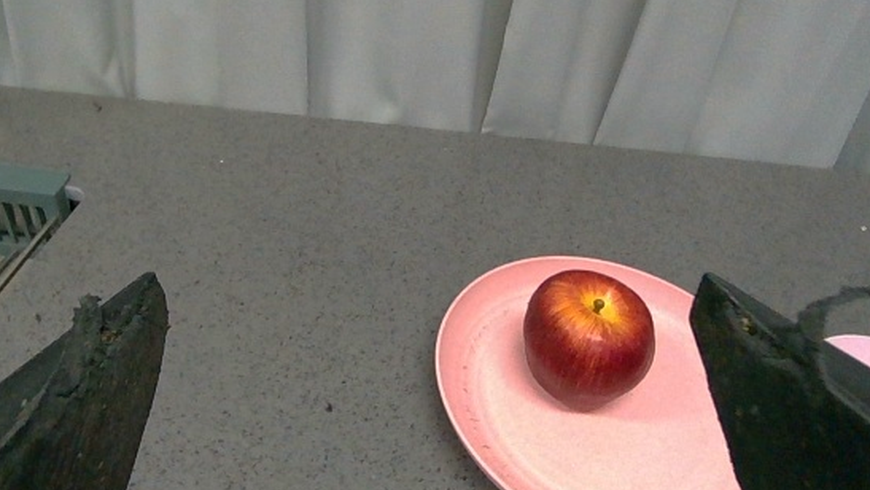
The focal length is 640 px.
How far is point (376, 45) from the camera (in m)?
0.687
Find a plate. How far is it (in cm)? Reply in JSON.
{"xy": [632, 474], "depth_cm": 37.6}
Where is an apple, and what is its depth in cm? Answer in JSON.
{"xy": [590, 331], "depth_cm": 37.5}
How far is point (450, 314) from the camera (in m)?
0.442
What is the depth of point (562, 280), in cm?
40.5
